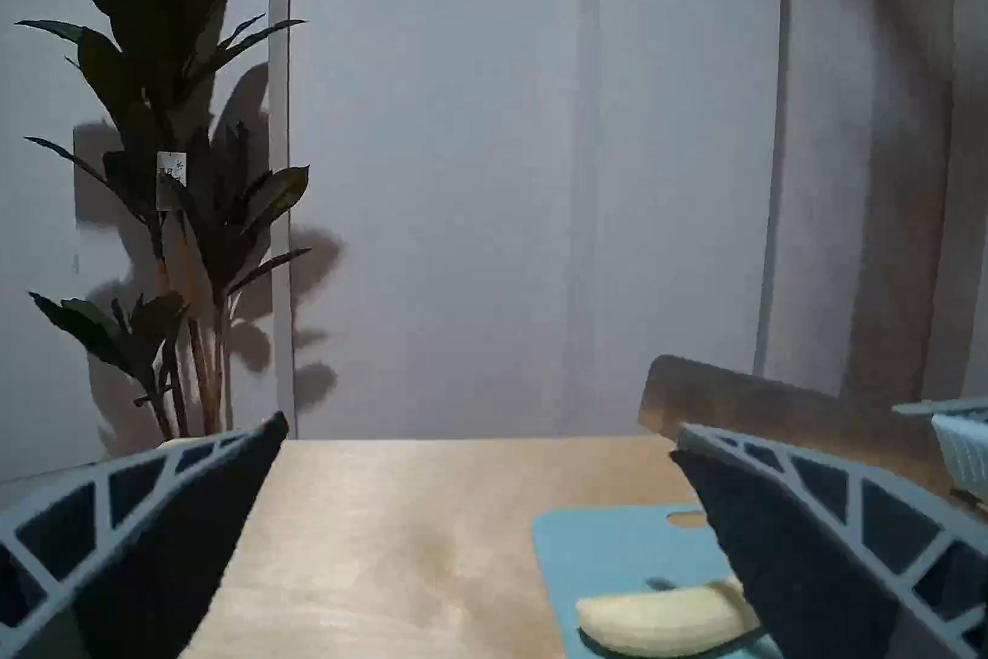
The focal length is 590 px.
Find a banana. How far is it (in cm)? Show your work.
Location: (660, 624)
Opposite edges: (664, 591), (674, 658)
Apparent size = √((674 - 664)² + (658 - 591)²) = 68 px
Physical size ≈ 3.5 cm
Distance = focal length · physical size / apparent size = 590 · 3.5 / 68 = 30.4 cm
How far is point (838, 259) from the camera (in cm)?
178.6
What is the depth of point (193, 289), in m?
1.356
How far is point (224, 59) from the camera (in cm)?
118.6
